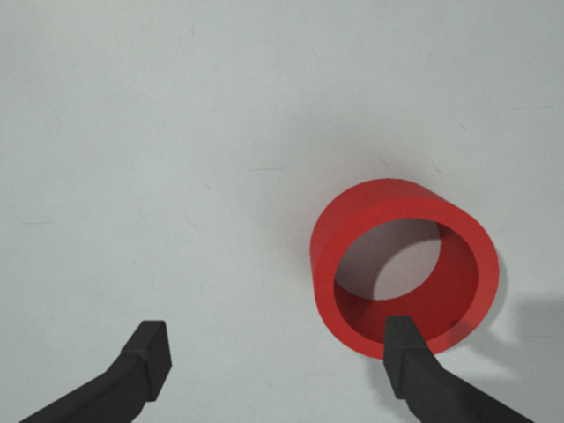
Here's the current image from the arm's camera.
The distance from the camera to pixel (336, 90) comes out to 19.9 centimeters.
Pixel (434, 408) lies at roughly 7.9 centimeters from the camera.
Of pixel (461, 315) and pixel (293, 410), the camera is closer to pixel (461, 315).
Pixel (370, 118) lies at roughly 20.3 centimeters from the camera.
The estimated depth of pixel (84, 235) from the camera is 23.0 centimeters.
Along the camera's viewing axis, pixel (465, 51) is 19.1 centimeters out.
The estimated distance from pixel (461, 315) to pixel (465, 51) is 14.7 centimeters.
